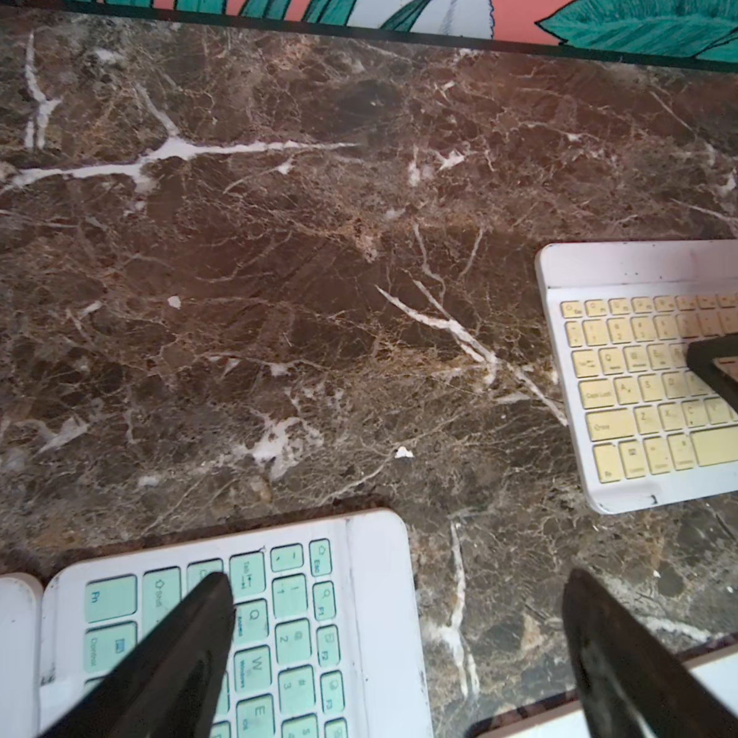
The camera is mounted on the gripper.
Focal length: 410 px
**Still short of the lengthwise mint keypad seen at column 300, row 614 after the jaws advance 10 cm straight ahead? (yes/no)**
No

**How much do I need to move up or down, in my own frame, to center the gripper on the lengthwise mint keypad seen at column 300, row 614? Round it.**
9 cm down

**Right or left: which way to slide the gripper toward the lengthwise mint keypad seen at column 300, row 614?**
Left

